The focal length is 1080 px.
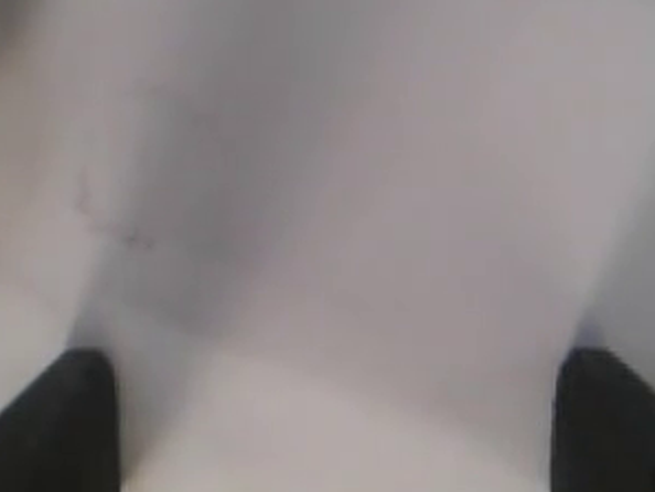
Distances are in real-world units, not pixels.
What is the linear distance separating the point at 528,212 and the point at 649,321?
19mm

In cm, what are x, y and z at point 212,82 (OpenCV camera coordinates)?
(-1.2, -1.7, 11.1)

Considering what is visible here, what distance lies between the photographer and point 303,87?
0.11 metres

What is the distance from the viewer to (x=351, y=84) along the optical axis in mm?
111

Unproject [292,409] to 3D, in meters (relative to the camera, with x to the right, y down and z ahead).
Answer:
(-0.004, 0.018, 0.126)

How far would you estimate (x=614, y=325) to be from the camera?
121 mm

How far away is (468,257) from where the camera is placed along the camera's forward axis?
0.12m

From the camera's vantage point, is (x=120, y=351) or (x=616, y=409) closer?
(x=616, y=409)

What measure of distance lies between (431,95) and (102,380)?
45 mm

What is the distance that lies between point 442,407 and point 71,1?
2.38 inches

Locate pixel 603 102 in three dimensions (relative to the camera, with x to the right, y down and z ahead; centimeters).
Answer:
(2.8, -1.5, 11.1)

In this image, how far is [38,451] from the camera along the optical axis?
0.312 ft

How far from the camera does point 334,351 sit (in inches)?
4.85

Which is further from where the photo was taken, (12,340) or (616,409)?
(12,340)

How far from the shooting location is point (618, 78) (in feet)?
0.36

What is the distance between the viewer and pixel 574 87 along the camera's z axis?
0.11 m

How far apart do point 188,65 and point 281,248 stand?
2.2 cm

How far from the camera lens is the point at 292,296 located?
4.75 inches

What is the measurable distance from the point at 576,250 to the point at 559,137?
0.01m

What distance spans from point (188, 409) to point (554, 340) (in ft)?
0.14
